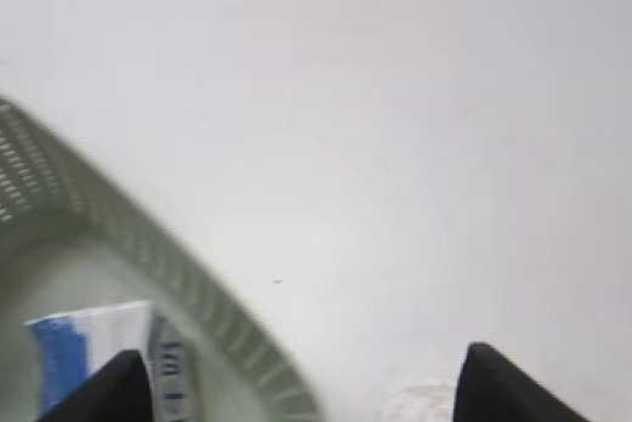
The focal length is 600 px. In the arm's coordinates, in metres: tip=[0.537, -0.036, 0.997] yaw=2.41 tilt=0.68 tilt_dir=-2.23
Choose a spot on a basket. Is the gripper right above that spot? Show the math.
Basket: at (274, 404)
Spot straight below the gripper: (323, 413)
Error right in the image ≈ -0.028 m
Error up in the image ≈ 0.006 m
Image right, in the arm's axes = (cos(yaw), sin(yaw)) = (cos(2.41), sin(2.41)) = (-0.744, 0.668)
Image up, in the arm's axes = (-sin(yaw), cos(yaw)) = (-0.668, -0.744)
Move = error right × image right + error up × image up = -0.028 × (-0.744, 0.668) + 0.006 × (-0.668, -0.744) = (0.017, -0.023) m
New position = tip + move = (0.537, -0.036) + (0.017, -0.023) = (0.554, -0.059) m
Length of the move = √(0.017² + (-0.023)²) = 0.029 m
Lined up (within 0.02 m)? 0.029 ≥ 0.02, so no
